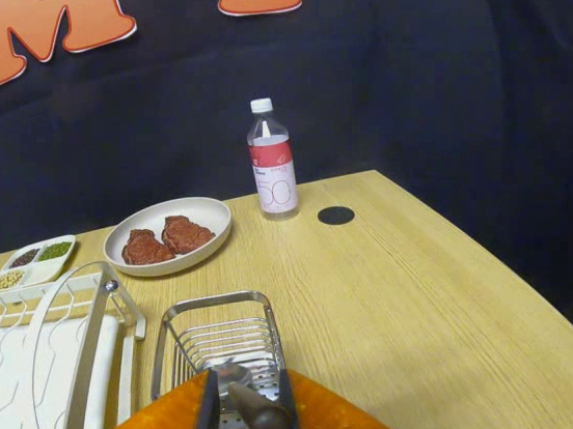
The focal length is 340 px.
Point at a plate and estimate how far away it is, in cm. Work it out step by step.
Position in the image: (206, 210)
Opposite edges: (105, 255), (230, 220)
Apparent size = √((230 - 105)² + (255 - 220)²) = 130 px
Actual size ≈ 19.3 cm
Distance from the camera = focal length × actual size / apparent size = 340 × 19.3 / 130 = 50.5 cm
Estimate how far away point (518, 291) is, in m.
0.26
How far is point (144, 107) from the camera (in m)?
0.54
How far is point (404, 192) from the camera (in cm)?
49.2
